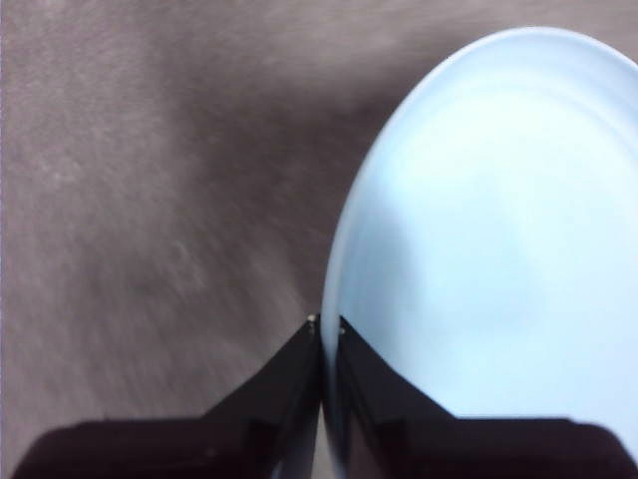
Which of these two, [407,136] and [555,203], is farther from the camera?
[555,203]

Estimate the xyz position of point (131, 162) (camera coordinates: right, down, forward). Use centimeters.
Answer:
(-9.2, -3.7, 21.4)

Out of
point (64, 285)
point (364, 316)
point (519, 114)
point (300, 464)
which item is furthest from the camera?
point (64, 285)

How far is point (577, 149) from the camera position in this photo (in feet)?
0.624

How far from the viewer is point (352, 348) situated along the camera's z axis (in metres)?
0.108

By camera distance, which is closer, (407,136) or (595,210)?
(407,136)

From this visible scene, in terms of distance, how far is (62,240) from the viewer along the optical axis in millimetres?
209

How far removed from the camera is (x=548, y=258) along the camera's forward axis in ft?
0.604

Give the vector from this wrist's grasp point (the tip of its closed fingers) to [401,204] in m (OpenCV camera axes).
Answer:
(0.026, -0.040, 0.025)

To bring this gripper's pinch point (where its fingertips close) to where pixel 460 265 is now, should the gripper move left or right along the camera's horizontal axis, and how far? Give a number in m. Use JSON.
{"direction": "right", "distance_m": 0.050}

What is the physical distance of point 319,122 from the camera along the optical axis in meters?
0.217

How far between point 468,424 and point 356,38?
0.683 ft

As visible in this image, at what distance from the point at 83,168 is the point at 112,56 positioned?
0.189ft

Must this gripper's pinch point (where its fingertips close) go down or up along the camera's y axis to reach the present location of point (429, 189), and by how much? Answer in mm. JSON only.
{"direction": "up", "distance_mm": 45}

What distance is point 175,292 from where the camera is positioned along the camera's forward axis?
0.673 feet

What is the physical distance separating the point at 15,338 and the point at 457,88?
0.699ft

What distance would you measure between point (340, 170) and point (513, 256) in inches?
3.35

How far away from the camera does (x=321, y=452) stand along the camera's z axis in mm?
180

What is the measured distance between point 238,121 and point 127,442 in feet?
0.601

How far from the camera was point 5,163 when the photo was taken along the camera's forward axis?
0.214m

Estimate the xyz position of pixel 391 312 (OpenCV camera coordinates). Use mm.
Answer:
(22, 25, 155)

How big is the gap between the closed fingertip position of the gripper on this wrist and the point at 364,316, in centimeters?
2.1

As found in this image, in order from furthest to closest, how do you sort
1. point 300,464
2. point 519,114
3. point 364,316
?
1. point 519,114
2. point 364,316
3. point 300,464

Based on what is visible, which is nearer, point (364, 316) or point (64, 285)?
point (364, 316)

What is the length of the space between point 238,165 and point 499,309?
0.131 meters

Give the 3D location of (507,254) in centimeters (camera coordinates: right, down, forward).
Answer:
(7.0, 0.6, 17.7)

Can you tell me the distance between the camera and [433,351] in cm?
16.1
